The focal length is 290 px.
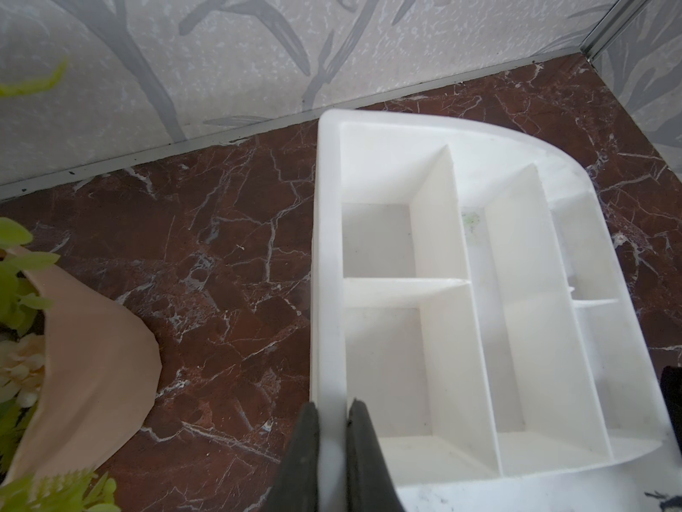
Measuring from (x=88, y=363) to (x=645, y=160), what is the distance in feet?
2.59

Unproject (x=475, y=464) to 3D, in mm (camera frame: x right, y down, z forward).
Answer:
(60, 87, 130)

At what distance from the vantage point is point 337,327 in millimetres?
102

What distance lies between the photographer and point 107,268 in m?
0.35

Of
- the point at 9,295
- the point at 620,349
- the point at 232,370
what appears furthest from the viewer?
the point at 232,370

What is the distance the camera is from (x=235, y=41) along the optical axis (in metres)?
0.34

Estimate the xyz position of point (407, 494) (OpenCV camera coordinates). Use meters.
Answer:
(0.031, 0.103, 0.134)

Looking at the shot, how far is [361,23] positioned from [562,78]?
415mm

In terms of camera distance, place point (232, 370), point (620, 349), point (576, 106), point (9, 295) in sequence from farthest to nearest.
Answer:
point (576, 106) → point (232, 370) → point (620, 349) → point (9, 295)

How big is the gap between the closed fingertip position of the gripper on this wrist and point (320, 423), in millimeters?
13

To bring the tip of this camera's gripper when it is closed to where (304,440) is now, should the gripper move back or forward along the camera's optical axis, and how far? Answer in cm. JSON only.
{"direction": "back", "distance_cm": 1.9}

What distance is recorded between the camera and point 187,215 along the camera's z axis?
0.38 m

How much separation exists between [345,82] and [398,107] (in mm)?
95

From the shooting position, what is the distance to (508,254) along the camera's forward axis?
19.6 centimetres

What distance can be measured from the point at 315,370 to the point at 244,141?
400 mm

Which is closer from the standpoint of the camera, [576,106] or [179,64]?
[179,64]

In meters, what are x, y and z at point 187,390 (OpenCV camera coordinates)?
(-0.172, 0.141, 0.318)

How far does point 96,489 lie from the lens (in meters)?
0.13

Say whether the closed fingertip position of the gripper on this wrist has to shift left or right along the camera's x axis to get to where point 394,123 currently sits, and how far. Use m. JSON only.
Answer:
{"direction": "right", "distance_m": 0.030}

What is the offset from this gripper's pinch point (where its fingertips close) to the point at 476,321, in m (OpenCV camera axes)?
(0.067, -0.020, 0.045)

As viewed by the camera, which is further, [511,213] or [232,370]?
[232,370]

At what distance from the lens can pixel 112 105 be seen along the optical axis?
0.35m

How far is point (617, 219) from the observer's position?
17.98 inches

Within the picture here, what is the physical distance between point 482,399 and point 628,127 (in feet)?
2.14

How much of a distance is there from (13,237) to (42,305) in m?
0.06

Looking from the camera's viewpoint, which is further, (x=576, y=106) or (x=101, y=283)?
(x=576, y=106)

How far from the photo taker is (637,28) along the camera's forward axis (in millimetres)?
543
